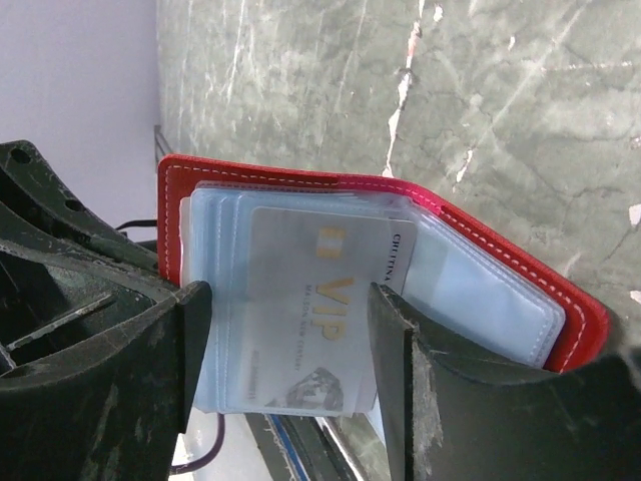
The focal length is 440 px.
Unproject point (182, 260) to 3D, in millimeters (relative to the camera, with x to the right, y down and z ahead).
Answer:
(-46, 7, 144)

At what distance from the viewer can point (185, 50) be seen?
0.421 m

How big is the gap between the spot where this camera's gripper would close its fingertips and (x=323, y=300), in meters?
0.015

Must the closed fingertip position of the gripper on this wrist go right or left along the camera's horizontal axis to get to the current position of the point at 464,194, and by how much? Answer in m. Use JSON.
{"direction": "right", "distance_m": 0.055}

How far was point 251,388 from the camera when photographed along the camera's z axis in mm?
157

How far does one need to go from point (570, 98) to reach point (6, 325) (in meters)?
0.201

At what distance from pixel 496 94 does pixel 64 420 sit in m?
0.122

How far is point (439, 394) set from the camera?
70 millimetres

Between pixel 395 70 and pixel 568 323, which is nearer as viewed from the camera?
pixel 568 323

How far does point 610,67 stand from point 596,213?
0.104 ft

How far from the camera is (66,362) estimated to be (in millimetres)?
80

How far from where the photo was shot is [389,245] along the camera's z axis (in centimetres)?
13.3

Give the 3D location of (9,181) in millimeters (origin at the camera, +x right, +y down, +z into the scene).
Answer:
(-129, -24, 174)

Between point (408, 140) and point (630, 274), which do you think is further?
point (408, 140)

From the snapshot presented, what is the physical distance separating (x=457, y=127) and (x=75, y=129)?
579 millimetres

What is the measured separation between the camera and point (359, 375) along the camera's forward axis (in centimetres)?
15.5

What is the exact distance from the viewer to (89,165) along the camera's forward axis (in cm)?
59.7

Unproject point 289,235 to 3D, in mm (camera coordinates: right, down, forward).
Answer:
(-9, -1, 131)

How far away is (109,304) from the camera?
0.522 feet

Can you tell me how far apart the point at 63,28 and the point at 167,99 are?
146mm

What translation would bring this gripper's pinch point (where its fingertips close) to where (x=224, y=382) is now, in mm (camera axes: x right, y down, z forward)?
(-23, 33, 7)

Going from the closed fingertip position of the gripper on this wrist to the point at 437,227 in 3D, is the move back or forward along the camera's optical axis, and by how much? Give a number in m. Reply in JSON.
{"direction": "back", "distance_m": 0.023}

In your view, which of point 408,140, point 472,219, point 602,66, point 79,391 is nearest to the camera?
point 79,391

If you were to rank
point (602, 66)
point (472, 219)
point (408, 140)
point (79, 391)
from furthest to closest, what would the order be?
point (408, 140)
point (472, 219)
point (602, 66)
point (79, 391)

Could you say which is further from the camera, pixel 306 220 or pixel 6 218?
pixel 6 218

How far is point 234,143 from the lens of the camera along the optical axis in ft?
1.057

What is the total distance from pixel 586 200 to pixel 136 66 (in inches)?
23.41
